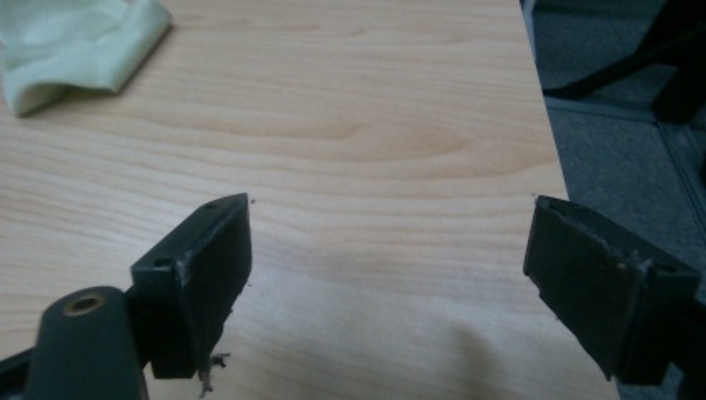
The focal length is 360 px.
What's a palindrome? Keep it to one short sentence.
A palindrome is a word or phrase that reads the same forwards and backwards.
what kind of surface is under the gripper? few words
Light wood-grain tabletop
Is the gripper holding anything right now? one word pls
No
Is pixel (522, 192) more distant from the camera than 21 cm?
no
Between pixel (145, 297) and the cloth at (75, 50), which is nearer the lens?
pixel (145, 297)
How far away from the viewer does pixel (197, 194) sit? No need to be exact.
approximately 15 cm
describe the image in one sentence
Two dark gripper fingers are held open over a light wood-grain surface, with a pale greenish cloth in the top left corner.
